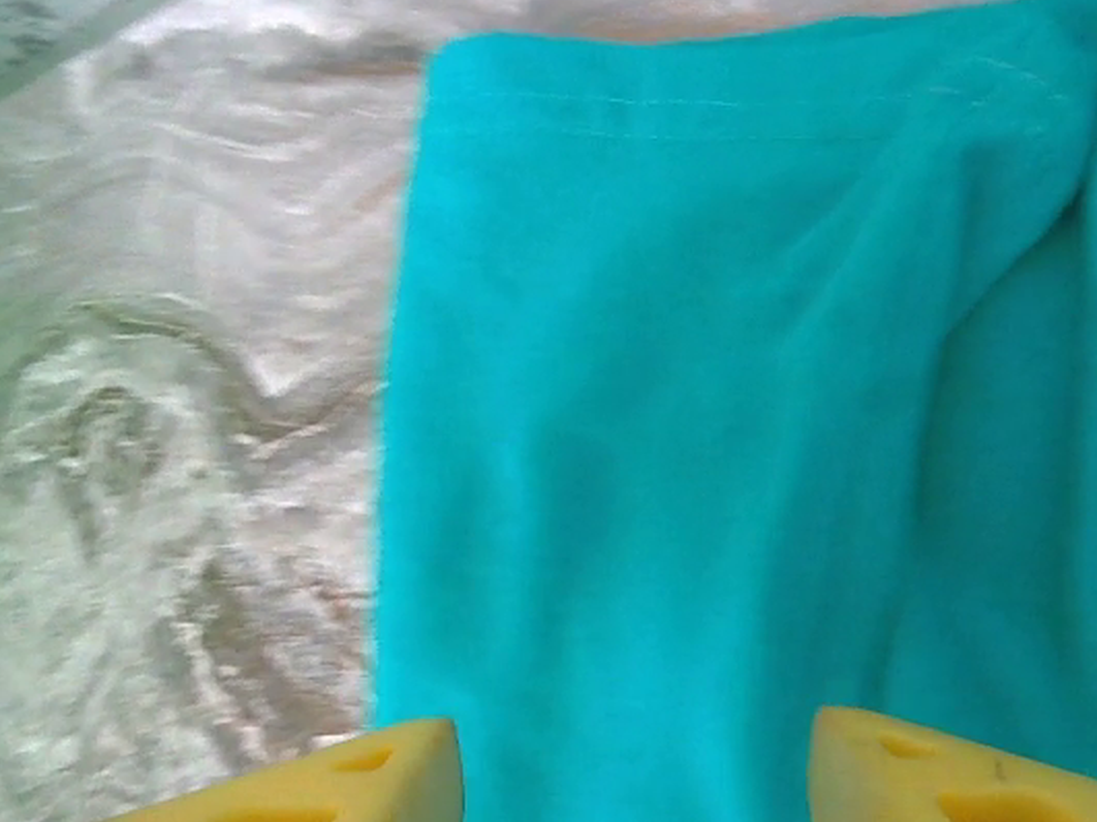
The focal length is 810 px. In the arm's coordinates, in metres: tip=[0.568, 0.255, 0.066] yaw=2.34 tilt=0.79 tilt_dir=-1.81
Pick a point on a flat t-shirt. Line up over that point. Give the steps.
Flat t-shirt: pixel (790, 364)
Spot straight below the gripper: (751, 714)
Gap right in the image ≈ 0.011 m
Gap up in the image ≈ 0.055 m
Image right, in the arm's axes = (cos(yaw), sin(yaw)) = (cos(2.34), sin(2.34)) = (-0.696, 0.718)
Image up, in the arm's axes = (-sin(yaw), cos(yaw)) = (-0.718, -0.696)
Move = gap right * image right + gap up * image up = 0.011 * (-0.696, 0.718) + 0.055 * (-0.718, -0.696) = (-0.047, -0.030) m
New position = tip + move = (0.568, 0.255) + (-0.047, -0.030) = (0.521, 0.225) m
Distance to move = sqrt((-0.047)^2 + (-0.030)^2) = 0.056 m
Lined up before moving (within 0.02 m)? 0.056 >= 0.02, so no
